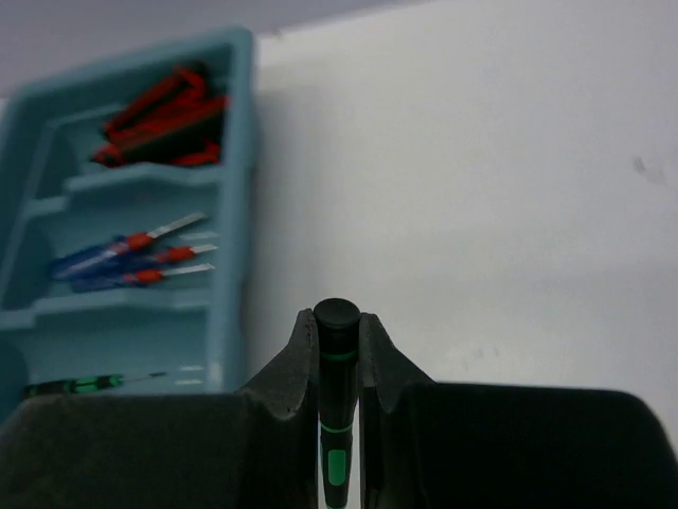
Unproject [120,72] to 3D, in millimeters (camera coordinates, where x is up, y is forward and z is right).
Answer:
(186, 416, -226)

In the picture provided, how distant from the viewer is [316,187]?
43.7cm

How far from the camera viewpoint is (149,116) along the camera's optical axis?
16.37 inches

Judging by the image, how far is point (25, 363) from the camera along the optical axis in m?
0.399

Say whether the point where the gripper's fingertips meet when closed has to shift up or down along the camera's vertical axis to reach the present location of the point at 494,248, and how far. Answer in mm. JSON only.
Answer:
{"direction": "up", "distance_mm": 31}

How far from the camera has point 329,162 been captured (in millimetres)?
447

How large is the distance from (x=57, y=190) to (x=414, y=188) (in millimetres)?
390

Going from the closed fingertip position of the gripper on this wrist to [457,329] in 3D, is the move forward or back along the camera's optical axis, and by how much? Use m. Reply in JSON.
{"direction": "forward", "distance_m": 0.193}

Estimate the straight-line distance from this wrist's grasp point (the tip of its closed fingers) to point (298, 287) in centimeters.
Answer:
24.8

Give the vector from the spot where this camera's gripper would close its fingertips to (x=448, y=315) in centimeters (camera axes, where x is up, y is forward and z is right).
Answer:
(-2.5, 19.9, 8.9)

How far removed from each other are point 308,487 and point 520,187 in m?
0.360

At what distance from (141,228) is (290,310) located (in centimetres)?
18.9

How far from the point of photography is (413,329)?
0.350 metres

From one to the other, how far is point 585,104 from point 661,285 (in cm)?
19.1

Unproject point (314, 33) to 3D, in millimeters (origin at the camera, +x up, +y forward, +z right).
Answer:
(276, 511, -37)

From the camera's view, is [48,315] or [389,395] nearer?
[389,395]

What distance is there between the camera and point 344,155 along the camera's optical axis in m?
0.446

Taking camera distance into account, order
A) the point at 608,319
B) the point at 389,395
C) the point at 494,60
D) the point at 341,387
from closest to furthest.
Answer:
the point at 389,395 → the point at 341,387 → the point at 608,319 → the point at 494,60

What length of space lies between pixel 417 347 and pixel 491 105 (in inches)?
10.29

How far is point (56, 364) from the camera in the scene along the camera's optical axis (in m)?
0.407

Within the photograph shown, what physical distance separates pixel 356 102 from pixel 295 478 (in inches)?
18.22

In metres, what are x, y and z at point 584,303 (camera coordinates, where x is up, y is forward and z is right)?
(-0.037, 0.326, 0.189)

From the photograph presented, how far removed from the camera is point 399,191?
0.410 m

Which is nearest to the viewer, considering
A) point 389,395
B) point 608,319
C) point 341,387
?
point 389,395

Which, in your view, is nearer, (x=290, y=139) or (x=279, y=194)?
(x=279, y=194)

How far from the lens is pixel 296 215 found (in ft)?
1.405
